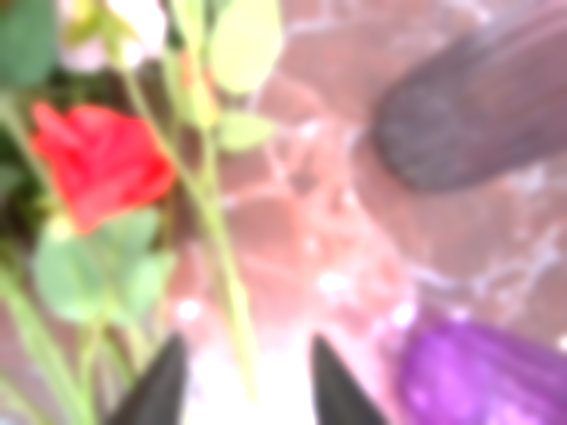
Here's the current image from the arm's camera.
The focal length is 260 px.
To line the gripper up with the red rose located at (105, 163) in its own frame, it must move 1.8 in up.
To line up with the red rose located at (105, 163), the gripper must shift left.
